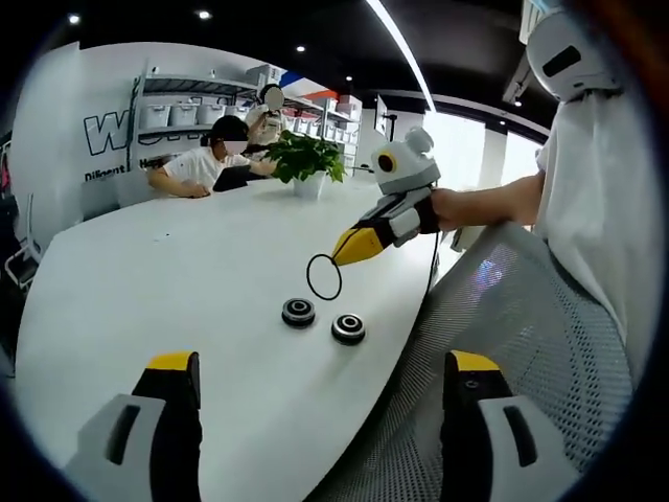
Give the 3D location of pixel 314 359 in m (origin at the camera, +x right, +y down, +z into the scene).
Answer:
(-0.019, 0.118, 0.230)

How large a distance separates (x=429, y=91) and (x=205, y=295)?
5.173 meters

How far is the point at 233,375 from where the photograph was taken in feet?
0.623

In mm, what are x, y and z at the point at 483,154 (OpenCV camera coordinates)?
(3835, -2524, 4141)

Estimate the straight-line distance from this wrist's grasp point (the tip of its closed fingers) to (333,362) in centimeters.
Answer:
12.9

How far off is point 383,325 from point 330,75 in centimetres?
518.3

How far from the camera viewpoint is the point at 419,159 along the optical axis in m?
0.224

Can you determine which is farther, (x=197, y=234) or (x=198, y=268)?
(x=197, y=234)

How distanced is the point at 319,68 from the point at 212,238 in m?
4.641

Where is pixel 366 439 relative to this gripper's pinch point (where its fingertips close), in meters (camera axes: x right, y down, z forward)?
(0.030, 0.117, 0.037)

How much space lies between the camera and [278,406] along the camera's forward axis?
6.67 inches

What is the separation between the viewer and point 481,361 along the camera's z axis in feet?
0.275

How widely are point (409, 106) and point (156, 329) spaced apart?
21.181 feet

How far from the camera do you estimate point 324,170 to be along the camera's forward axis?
935 mm

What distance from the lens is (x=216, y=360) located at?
0.203 metres

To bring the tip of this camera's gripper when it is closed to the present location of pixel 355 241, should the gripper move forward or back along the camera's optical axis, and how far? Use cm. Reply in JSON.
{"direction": "forward", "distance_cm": 9.8}

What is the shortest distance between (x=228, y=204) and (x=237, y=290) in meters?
0.565

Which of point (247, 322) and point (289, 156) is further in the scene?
point (289, 156)

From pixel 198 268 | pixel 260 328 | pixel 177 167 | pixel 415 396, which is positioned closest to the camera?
pixel 415 396

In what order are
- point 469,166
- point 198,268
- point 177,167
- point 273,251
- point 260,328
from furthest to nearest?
1. point 469,166
2. point 177,167
3. point 273,251
4. point 198,268
5. point 260,328

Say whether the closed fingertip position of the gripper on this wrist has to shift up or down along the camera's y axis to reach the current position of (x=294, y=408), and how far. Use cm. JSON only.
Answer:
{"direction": "down", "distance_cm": 8.7}

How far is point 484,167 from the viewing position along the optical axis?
423.3 cm

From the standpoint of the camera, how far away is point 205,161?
0.928 metres

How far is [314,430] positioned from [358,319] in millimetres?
149

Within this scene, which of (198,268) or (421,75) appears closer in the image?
(198,268)

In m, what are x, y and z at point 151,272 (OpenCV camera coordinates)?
(-0.344, 0.034, 0.318)

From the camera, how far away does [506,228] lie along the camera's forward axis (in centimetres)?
25.2
